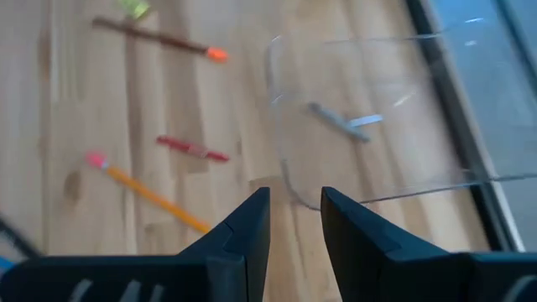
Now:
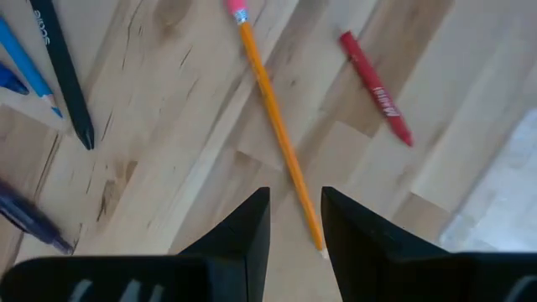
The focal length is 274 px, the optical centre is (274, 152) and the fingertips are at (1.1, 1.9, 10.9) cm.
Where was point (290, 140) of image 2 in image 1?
[168, 201]
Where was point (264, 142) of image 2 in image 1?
[155, 211]
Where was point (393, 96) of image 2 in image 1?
[202, 145]
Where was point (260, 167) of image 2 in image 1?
[162, 226]
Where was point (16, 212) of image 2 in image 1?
out of view
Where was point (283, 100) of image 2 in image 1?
[151, 186]
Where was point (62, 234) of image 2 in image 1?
out of view
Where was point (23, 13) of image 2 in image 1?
out of view
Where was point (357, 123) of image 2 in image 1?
[195, 169]
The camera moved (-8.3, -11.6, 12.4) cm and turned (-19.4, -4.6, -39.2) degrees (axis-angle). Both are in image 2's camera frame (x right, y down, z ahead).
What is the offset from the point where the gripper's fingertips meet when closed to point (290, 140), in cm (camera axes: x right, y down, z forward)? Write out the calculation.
Same point in image 1: (168, 201)
Lens distortion: small
Corrected for the turn = (168, 201) rotated by (19.4, 4.6, 39.2) degrees = (212, 42)
Disparity in y = 42 - 140 = -98 px
Pixels from centre = 42 - 152 = -110 px
Depth = (focal length * move down - pixels from centre * move ahead) / disparity = (274 * (-11.6) - (-110) * 12.4) / (-98) = (-3178.4 - (-1364)) / (-98) = -1814.4 / (-98) = 18.5 cm
Right of the camera = (x - centre x) * depth / focal length = (290 - 274) * 18.5 / 274 = 1.1 cm
Down from the camera = (y - centre y) * depth / focal length = (140 - 152) * 18.5 / 274 = -0.8 cm
From the fingertips = (right, down, depth) - fingertips = (1.1, -0.8, 18.5) - (1.1, 1.9, 10.9) = (0.0, -2.7, 7.6) cm
Between the fingers? no
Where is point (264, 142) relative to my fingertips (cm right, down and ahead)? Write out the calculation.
Same point in image 1: (155, 211)
Lens distortion: small
Corrected for the turn = (155, 211) rotated by (19.4, 4.6, 39.2) degrees = (196, 42)
Disparity in y = 42 - 142 = -100 px
Pixels from centre = 42 - 152 = -110 px
Depth = (focal length * move down - pixels from centre * move ahead) / disparity = (274 * (-11.6) - (-110) * 12.4) / (-100) = (-3178.4 - (-1364)) / (-100) = -1814.4 / (-100) = 18.1 cm
Right of the camera = (x - centre x) * depth / focal length = (264 - 274) * 18.1 / 274 = -0.7 cm
Down from the camera = (y - centre y) * depth / focal length = (142 - 152) * 18.1 / 274 = -0.7 cm
From the fingertips = (right, down, depth) - fingertips = (-0.7, -0.7, 18.1) - (1.1, 1.9, 10.9) = (-1.8, -2.6, 7.2) cm
Between the fingers? no
